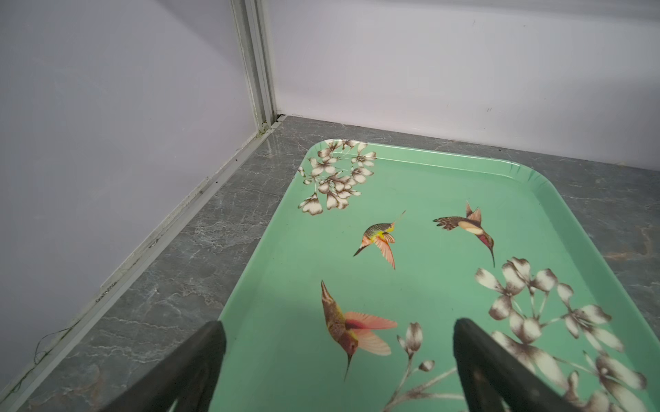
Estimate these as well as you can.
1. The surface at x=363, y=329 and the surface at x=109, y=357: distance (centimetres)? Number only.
18.7
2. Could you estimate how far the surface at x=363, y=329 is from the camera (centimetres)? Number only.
17.8
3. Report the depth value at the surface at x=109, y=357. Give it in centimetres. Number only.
16.8
